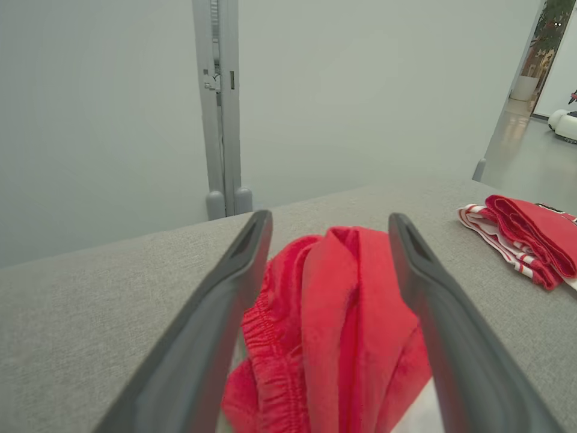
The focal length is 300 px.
(1) Not the pixel distance, the real one: how far is the grey post at pixel (228, 121) from the red cloth at pixel (345, 313)? Roughly is fine. Don't use digits.
Solution: Twenty-three inches.
(2) closer one? the spot at (249, 163) / the red cloth at pixel (345, 313)
Solution: The red cloth at pixel (345, 313).
(3) Estimate depth: the spot at (318, 268). Roughly is fine. Don't use digits.
Solution: Six inches.
(4) quick check: the spot at (470, 116) or the grey post at pixel (228, 121) closer to cam?
Solution: The grey post at pixel (228, 121).
(5) Which has the larger distance to the camera, the spot at (496, 150) or the spot at (329, 279)?
Solution: The spot at (496, 150).
(6) What's the range from the camera to the spot at (110, 349)? Roughly is fine. Don't use digits.
Solution: Eight inches.
(7) Give the depth of the spot at (199, 93) relative to the camera. Roughly is fine. Don't use digits.
Solution: Twenty-three inches.
